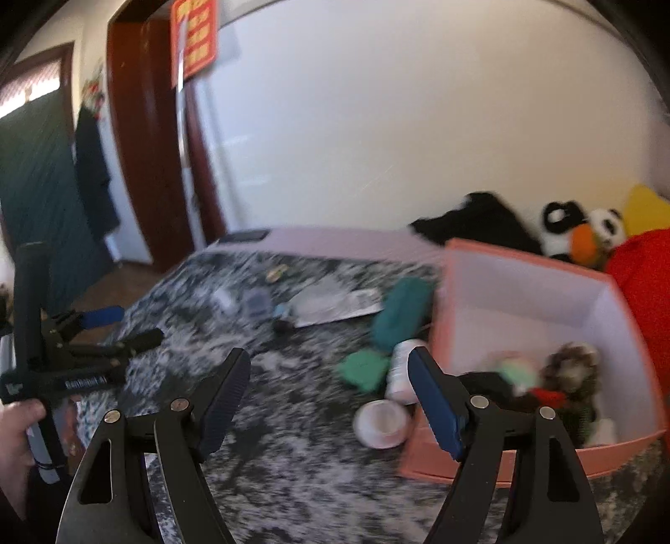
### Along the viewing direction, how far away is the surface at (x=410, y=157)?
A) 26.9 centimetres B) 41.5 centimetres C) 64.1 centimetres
C)

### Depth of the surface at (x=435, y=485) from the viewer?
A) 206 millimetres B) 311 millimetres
A)

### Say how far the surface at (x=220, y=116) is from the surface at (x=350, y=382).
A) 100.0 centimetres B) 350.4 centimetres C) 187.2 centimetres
A)

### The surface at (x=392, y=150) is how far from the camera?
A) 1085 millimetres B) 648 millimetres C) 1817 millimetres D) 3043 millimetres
B)

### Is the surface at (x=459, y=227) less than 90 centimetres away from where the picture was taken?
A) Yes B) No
A)

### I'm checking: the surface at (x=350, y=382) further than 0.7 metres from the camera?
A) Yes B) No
B)

